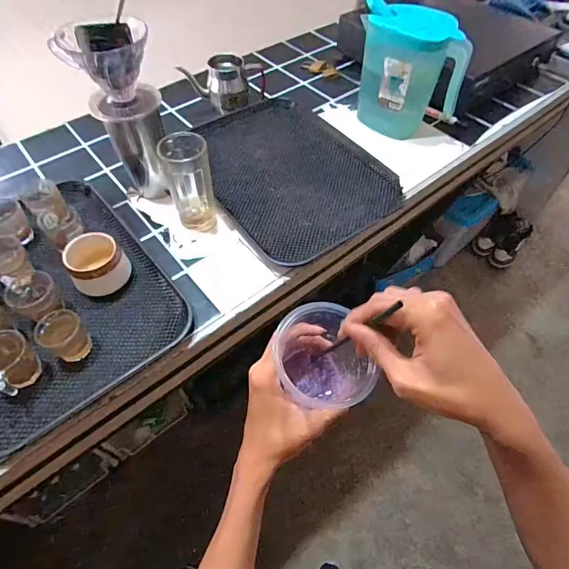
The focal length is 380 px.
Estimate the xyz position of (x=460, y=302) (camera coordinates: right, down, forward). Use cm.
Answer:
(82.3, 8.4, 178.4)

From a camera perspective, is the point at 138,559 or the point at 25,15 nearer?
the point at 138,559

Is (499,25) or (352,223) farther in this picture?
(499,25)

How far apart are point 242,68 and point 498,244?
4.801ft

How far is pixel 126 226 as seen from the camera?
0.613 meters

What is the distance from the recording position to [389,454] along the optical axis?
4.311 feet

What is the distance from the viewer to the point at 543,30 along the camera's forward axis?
3.009ft

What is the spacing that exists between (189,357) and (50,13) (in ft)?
5.777

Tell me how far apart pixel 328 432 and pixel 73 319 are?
1.097 metres

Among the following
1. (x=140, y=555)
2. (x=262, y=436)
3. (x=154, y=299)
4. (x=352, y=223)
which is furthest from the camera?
(x=140, y=555)

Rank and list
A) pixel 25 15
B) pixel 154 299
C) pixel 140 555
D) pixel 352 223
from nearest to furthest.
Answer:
pixel 154 299 → pixel 352 223 → pixel 140 555 → pixel 25 15

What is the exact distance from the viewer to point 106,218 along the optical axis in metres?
0.622

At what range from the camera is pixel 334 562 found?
1139 mm

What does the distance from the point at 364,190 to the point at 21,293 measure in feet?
1.788

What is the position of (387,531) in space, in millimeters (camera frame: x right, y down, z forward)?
(316, 758, 1170)

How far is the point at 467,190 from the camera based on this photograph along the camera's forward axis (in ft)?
5.160

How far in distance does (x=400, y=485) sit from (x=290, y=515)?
379 millimetres

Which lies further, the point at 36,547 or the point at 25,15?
the point at 25,15

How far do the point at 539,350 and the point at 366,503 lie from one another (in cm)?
90.7

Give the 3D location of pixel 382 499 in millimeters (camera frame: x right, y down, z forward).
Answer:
(320, 702, 1245)

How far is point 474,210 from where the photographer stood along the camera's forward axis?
1613 millimetres

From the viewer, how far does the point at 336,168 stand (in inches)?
27.64

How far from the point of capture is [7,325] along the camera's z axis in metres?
0.490
